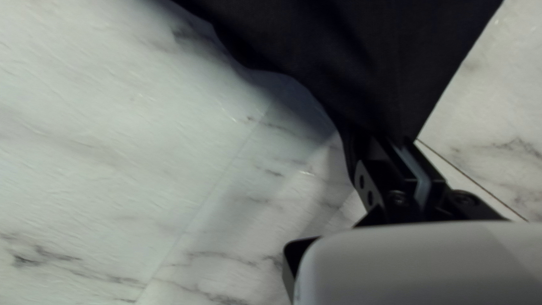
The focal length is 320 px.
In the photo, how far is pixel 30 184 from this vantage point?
7.27 inches

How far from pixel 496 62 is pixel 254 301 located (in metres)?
0.240

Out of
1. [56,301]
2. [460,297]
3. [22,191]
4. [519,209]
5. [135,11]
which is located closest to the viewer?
[460,297]

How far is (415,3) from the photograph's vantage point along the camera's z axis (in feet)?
0.587

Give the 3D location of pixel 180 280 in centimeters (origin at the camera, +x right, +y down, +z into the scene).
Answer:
(-6.6, 9.2, 23.1)

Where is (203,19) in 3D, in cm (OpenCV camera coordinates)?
(-3.6, -7.1, 17.1)

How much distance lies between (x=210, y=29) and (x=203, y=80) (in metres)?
0.028

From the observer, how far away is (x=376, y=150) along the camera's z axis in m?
0.149

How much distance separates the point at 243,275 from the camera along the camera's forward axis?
24.1cm

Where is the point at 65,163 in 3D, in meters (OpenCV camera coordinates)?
(-0.121, 0.006, 0.185)

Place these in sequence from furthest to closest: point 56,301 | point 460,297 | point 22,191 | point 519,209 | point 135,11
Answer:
point 519,209
point 56,301
point 22,191
point 135,11
point 460,297

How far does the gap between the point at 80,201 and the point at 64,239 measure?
30 mm

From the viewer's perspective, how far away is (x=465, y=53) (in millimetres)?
192

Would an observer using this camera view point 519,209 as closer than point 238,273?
No

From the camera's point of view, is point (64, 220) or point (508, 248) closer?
point (508, 248)

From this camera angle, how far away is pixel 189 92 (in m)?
0.185

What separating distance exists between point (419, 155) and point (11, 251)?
0.241m

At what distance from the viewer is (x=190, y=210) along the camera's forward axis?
21.3cm

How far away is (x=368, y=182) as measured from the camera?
137 millimetres

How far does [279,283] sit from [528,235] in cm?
19.8

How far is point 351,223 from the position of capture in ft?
0.800

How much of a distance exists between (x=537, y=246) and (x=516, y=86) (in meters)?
0.199
